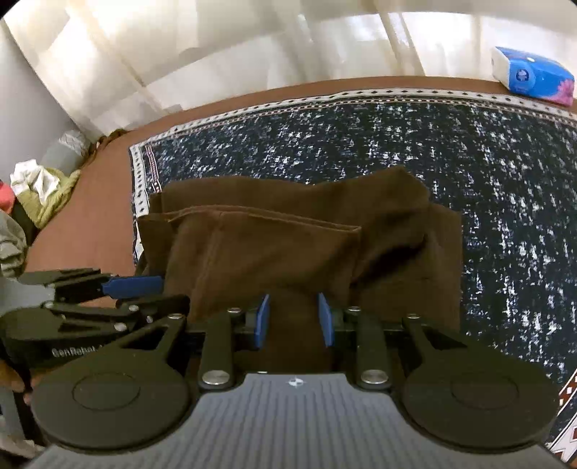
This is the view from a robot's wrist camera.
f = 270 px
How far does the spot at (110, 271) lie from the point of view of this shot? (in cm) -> 29.1cm
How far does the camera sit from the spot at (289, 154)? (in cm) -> 30.4cm
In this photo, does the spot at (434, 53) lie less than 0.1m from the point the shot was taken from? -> nope
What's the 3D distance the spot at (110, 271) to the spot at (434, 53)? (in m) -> 0.595m
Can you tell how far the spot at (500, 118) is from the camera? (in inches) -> 9.1in
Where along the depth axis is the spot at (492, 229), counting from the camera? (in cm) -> 16.5cm
